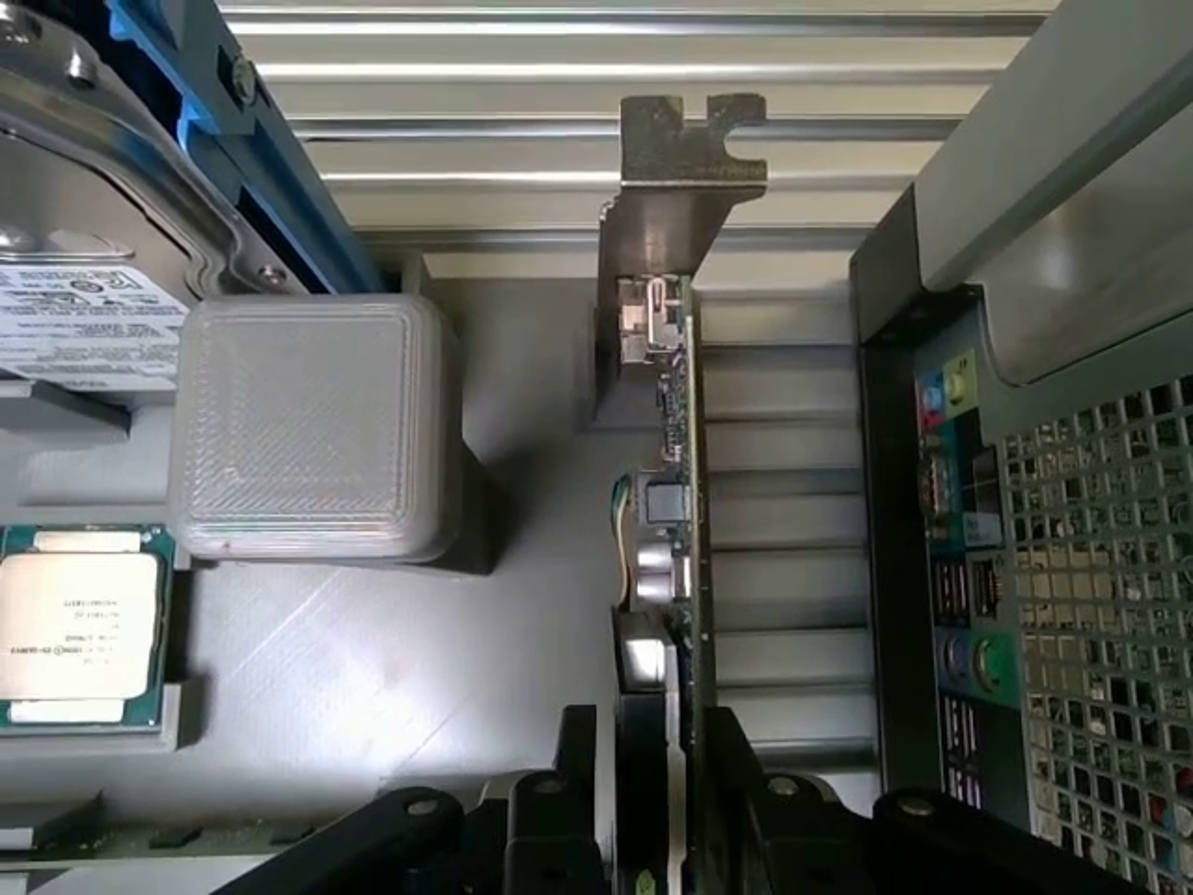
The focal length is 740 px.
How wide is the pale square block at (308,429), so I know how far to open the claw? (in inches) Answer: ~1.2 in
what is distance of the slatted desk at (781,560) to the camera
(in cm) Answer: ~21.9 cm
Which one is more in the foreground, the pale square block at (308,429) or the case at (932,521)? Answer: The pale square block
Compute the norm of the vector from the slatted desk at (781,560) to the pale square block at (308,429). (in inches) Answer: ~6.7 in
